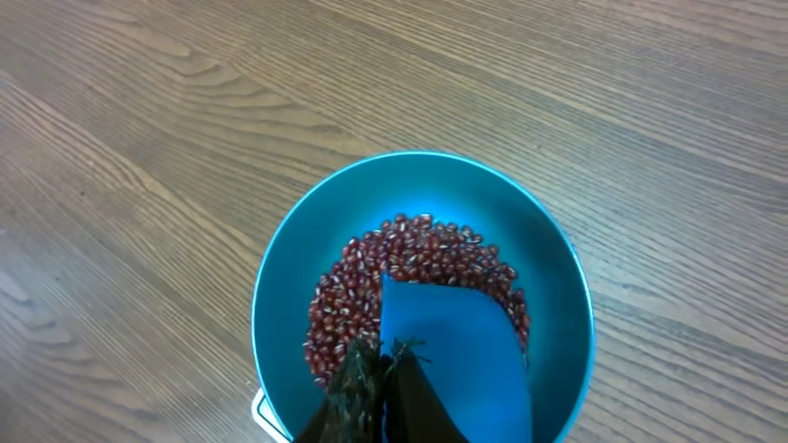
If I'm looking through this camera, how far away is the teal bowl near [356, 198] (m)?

0.235 m

